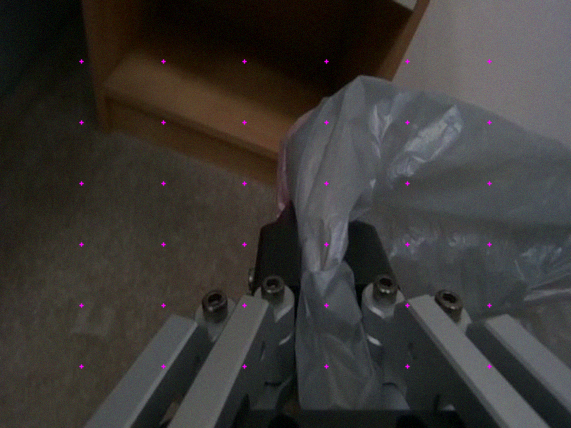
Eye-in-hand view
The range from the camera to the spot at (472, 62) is 68.6 cm.
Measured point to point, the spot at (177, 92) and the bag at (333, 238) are 42.7 cm apart.
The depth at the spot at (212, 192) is 45.7 cm.
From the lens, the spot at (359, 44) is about 50.1 cm away.
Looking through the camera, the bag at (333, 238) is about 10.4 cm away.
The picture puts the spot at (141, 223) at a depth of 39.8 cm.
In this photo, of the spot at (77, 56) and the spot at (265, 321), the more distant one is the spot at (77, 56).
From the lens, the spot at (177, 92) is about 45.8 cm away.
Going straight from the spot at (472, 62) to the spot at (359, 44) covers 36.9 cm.
